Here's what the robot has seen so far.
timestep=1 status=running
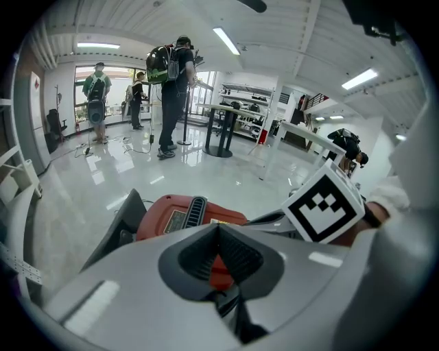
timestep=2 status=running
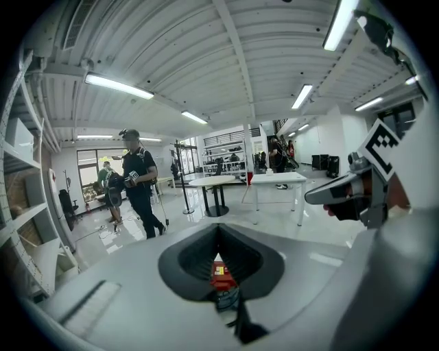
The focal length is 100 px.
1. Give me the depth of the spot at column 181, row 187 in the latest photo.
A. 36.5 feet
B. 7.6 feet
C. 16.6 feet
C
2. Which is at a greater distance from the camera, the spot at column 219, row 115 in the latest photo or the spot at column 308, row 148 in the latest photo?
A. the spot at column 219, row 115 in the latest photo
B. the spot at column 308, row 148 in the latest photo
B
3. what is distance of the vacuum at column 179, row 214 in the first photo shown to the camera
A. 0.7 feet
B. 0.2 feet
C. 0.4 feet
A
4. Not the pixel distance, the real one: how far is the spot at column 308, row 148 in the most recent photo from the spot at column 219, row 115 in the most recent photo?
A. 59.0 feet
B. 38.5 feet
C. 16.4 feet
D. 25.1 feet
C
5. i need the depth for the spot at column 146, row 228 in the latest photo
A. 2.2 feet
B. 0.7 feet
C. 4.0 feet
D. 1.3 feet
C
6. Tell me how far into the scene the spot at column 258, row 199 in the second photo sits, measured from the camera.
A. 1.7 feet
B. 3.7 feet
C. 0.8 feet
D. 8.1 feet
D
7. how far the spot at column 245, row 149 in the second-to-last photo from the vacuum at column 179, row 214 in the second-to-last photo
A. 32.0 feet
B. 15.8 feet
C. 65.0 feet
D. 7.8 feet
D
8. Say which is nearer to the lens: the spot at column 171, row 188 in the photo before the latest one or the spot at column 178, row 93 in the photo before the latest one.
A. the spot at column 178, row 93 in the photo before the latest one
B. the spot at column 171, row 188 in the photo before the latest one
B
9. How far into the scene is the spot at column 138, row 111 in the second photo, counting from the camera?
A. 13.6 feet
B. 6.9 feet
B
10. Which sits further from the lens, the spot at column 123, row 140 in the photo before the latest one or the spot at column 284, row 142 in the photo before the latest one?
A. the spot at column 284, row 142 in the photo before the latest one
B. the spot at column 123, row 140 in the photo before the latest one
A
